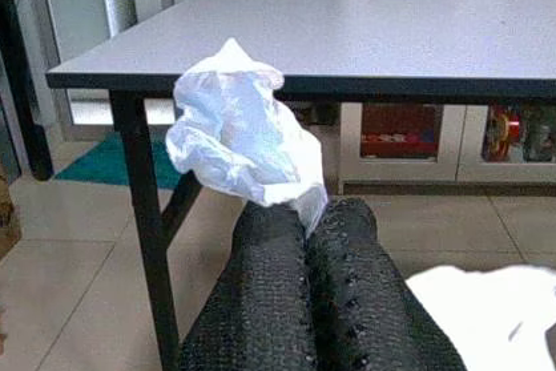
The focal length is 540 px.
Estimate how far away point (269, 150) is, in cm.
9.2
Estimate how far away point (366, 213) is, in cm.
9.0
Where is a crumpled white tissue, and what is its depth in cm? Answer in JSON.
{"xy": [237, 130], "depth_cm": 9.4}
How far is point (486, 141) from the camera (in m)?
1.569
